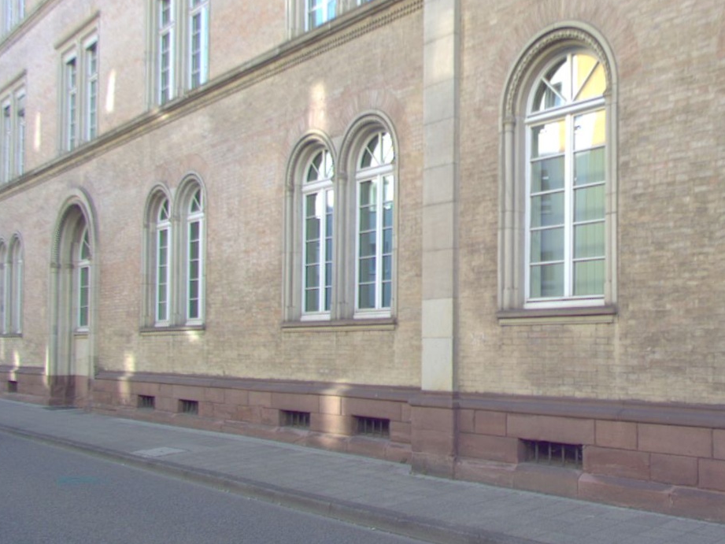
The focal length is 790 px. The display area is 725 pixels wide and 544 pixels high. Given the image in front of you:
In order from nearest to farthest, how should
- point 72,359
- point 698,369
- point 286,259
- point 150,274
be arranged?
point 698,369
point 286,259
point 150,274
point 72,359

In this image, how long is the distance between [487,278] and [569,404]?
67.7 inches

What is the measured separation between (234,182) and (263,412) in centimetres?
386

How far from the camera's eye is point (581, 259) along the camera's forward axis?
775 centimetres

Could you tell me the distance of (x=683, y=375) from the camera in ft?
21.1

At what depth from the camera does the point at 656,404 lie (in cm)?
670

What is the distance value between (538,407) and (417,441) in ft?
6.07

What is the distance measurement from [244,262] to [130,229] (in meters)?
4.89

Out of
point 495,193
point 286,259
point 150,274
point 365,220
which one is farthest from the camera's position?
point 150,274

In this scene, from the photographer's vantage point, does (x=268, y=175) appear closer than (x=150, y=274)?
Yes

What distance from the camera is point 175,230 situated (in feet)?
51.4

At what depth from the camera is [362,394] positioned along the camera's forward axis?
10.5 m

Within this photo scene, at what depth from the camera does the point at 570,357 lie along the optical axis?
7.51 m

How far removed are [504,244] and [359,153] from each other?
370 centimetres

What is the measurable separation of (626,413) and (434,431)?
8.37 ft

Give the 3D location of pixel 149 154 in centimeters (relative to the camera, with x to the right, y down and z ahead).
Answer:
(-409, -222, 1669)

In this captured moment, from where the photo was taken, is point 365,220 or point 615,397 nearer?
point 615,397

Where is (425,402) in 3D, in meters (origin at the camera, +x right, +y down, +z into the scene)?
(0.72, 1.44, 8.84)

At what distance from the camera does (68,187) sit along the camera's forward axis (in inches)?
811

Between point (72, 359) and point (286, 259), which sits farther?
point (72, 359)

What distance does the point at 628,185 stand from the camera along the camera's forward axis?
7.07 m

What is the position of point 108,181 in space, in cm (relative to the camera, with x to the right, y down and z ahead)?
(-542, -188, 1852)

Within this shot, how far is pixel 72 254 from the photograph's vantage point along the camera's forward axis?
69.5 ft
